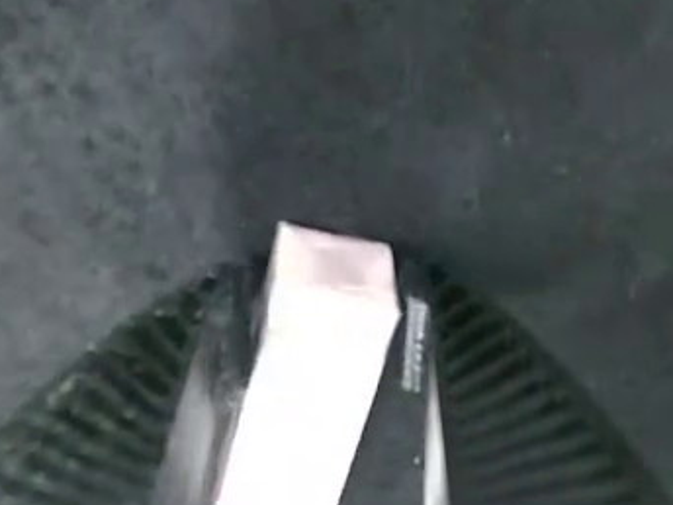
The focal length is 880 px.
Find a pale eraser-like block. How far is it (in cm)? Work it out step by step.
Location: (302, 443)
Edge pixels: (242, 410), (360, 437)
Span in pixels = √((360 − 242)² + (437 − 410)²) = 121 px
Physical span ≈ 1.7 cm
Depth = focal length × physical span ÷ span in pixels = 880 × 1.7 ÷ 121 = 12.4 cm
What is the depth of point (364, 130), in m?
0.110
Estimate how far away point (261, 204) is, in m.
0.117
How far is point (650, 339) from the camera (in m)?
0.124
